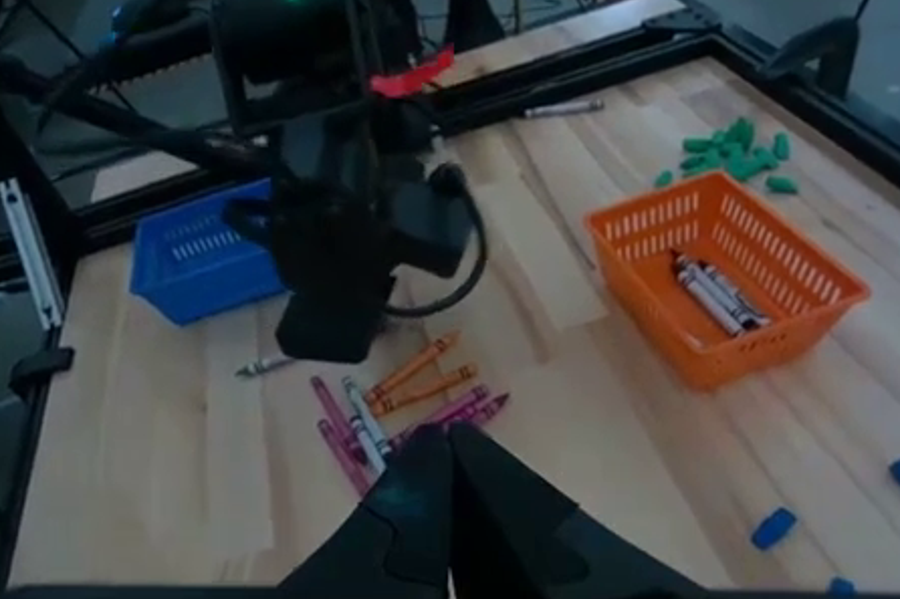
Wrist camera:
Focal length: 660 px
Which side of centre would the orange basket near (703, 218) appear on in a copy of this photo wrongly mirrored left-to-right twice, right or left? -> right
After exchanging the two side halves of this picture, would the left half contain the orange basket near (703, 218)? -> yes
